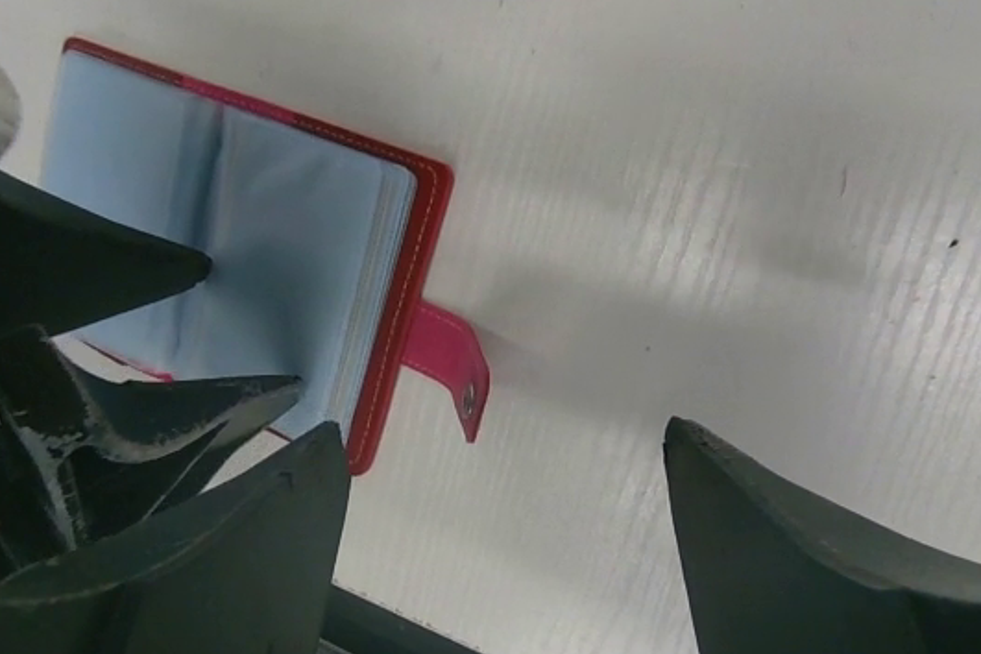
claw tip to the dark red card holder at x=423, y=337 distance - 7.8 cm
